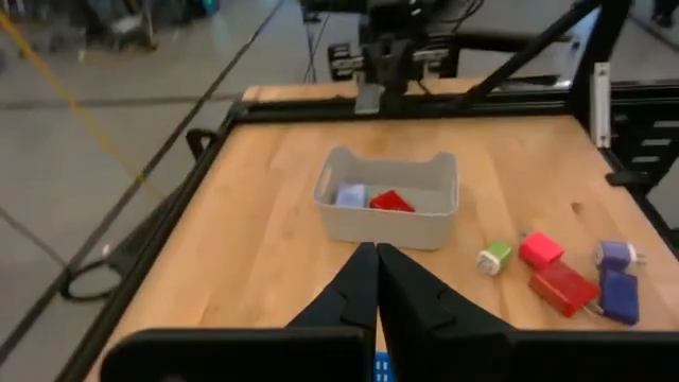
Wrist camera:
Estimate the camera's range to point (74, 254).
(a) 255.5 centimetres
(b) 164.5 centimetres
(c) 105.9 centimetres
(b) 164.5 centimetres

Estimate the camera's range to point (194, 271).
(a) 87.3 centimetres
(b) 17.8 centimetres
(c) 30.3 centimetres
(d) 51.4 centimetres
(d) 51.4 centimetres

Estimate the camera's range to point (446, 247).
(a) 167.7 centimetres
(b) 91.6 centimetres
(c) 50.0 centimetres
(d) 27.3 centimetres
(c) 50.0 centimetres

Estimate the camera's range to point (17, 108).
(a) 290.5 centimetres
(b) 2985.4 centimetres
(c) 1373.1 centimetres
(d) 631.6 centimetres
(a) 290.5 centimetres

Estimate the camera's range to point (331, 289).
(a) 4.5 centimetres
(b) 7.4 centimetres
(b) 7.4 centimetres

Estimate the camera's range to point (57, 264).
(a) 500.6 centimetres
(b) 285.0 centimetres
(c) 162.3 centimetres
(c) 162.3 centimetres

